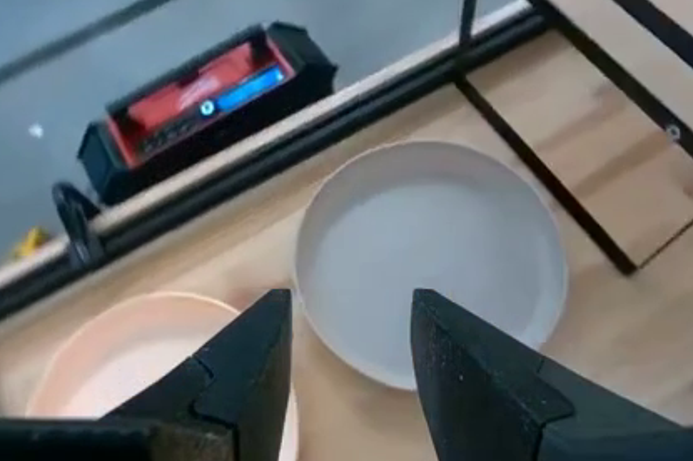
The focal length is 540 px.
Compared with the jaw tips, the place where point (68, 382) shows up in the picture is lower.
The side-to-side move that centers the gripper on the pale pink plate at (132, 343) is 140 mm left.
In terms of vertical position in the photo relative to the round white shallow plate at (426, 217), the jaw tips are further down.
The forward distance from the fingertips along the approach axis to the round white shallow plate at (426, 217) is 288 mm.
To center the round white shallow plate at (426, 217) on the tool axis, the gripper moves 77 mm right and 82 mm down.
